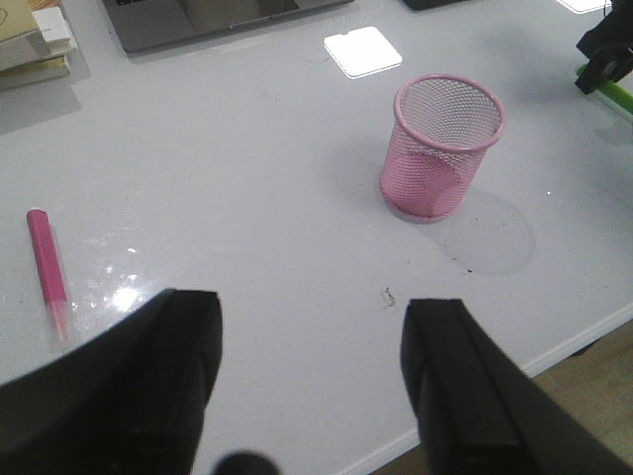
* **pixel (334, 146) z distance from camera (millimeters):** 494
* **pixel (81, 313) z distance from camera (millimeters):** 377
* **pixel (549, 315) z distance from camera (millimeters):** 394
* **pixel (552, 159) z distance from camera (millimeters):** 497
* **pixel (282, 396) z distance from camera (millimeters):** 347
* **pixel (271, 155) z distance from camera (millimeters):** 482
